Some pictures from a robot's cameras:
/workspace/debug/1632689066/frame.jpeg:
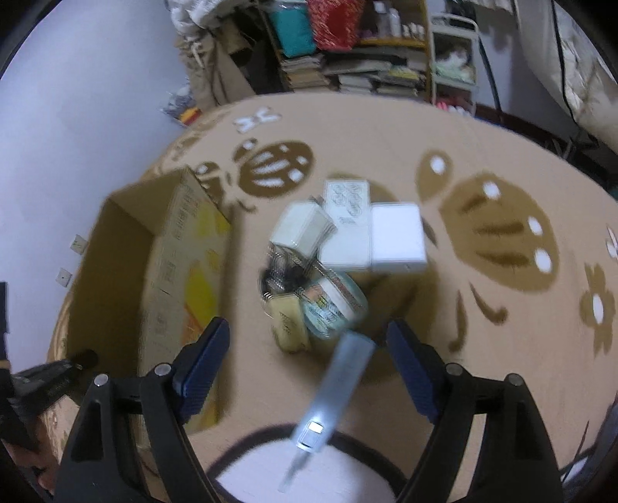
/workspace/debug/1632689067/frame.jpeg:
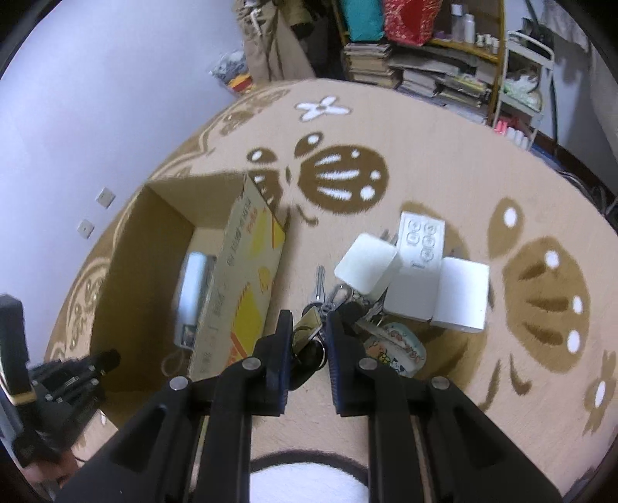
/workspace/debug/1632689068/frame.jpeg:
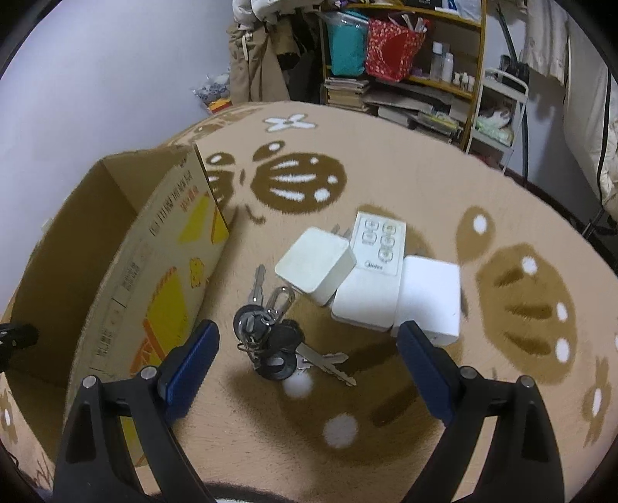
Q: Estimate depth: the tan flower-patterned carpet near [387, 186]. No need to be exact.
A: roughly 26 cm
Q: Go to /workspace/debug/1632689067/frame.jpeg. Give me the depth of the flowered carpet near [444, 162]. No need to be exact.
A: roughly 26 cm
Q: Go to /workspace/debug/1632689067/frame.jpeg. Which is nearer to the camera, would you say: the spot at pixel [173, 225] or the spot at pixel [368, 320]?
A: the spot at pixel [368, 320]
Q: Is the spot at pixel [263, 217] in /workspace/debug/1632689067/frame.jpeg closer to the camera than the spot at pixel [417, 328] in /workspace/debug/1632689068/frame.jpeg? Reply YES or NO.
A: NO
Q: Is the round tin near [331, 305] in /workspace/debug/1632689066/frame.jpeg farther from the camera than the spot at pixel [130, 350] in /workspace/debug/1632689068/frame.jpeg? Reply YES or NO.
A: YES
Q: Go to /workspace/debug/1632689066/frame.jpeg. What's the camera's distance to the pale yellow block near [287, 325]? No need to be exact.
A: roughly 20 cm
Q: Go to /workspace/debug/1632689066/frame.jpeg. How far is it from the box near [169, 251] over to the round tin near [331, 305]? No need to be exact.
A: roughly 14 cm
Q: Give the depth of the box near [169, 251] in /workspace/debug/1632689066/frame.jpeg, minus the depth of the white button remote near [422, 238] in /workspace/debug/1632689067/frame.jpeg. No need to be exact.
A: -5 cm
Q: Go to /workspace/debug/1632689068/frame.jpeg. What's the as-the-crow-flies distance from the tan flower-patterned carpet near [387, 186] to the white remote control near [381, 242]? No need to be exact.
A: roughly 9 cm
